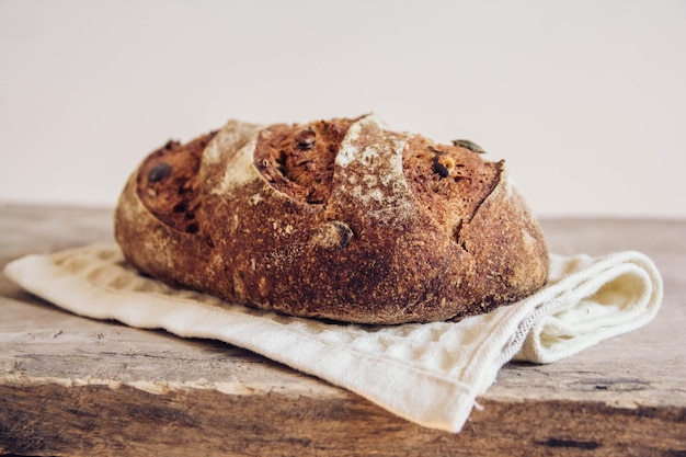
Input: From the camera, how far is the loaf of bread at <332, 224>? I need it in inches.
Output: about 23.6 inches
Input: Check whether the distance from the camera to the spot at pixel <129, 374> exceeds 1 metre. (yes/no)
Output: no
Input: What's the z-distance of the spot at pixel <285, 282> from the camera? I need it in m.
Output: about 0.611 metres
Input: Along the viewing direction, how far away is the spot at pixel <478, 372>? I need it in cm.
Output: about 53.4 centimetres
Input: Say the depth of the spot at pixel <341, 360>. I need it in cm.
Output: about 56.2 centimetres
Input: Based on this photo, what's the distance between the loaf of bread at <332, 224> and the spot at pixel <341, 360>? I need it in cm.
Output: about 7.8 centimetres
